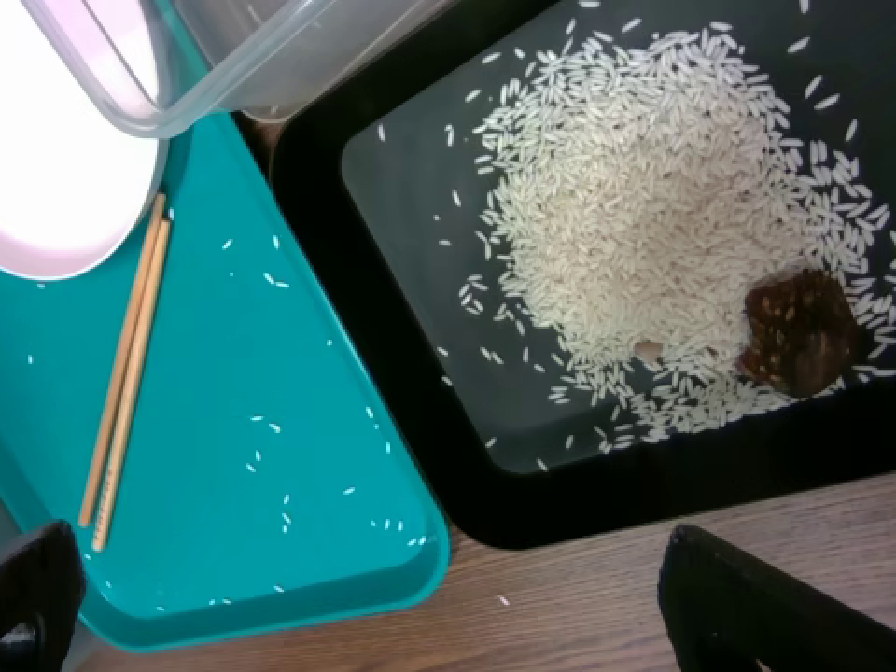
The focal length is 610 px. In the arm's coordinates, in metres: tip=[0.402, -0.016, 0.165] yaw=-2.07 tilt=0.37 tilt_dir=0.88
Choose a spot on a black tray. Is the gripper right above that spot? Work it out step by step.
Black tray: at (865, 432)
Where the gripper would land: (520, 284)
Offset right in the image ~ 0.122 m
Offset up in the image ~ -0.038 m
Image right, in the arm's axes = (cos(yaw), sin(yaw)) = (cos(-2.07), sin(-2.07)) = (-0.479, -0.878)
Image up, in the arm's axes = (-sin(yaw), cos(yaw)) = (0.878, -0.479)
Move = offset right * image right + offset up * image up = 0.122 * (-0.479, -0.878) + (-0.038) * (0.878, -0.479) = (-0.092, -0.089) m
Goal = tip + move = (0.402, -0.016) + (-0.092, -0.089) = (0.310, -0.105) m
Length of the move = sqrt((-0.092)**2 + (-0.089)**2) = 0.128 m
Lined up (within 0.02 m)? 0.128 >= 0.02, so no
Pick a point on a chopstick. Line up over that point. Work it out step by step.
Chopstick: at (159, 198)
Where the gripper would land: (520, 284)
Offset right in the image ~ -0.171 m
Offset up in the image ~ 0.024 m
Image right, in the arm's axes = (cos(yaw), sin(yaw)) = (cos(-2.07), sin(-2.07)) = (-0.479, -0.878)
Image up, in the arm's axes = (-sin(yaw), cos(yaw)) = (0.878, -0.479)
Move = offset right * image right + offset up * image up = -0.171 * (-0.479, -0.878) + 0.024 * (0.878, -0.479) = (0.103, 0.139) m
Goal = tip + move = (0.402, -0.016) + (0.103, 0.139) = (0.505, 0.123) m
Length of the move = sqrt(0.103**2 + 0.139**2) = 0.173 m
Lined up before the move (within 0.02 m)? 0.173 >= 0.02, so no
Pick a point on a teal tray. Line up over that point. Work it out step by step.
Teal tray: at (206, 575)
Where the gripper would land: (520, 284)
Offset right in the image ~ -0.172 m
Offset up in the image ~ -0.207 m
Image right, in the arm's axes = (cos(yaw), sin(yaw)) = (cos(-2.07), sin(-2.07)) = (-0.479, -0.878)
Image up, in the arm's axes = (-sin(yaw), cos(yaw)) = (0.878, -0.479)
Move = offset right * image right + offset up * image up = -0.172 * (-0.479, -0.878) + (-0.207) * (0.878, -0.479) = (-0.099, 0.250) m
Goal = tip + move = (0.402, -0.016) + (-0.099, 0.250) = (0.303, 0.234) m
Length of the move = sqrt((-0.099)**2 + 0.250**2) = 0.269 m
Lined up before the move (within 0.02 m)? 0.269 >= 0.02, so no
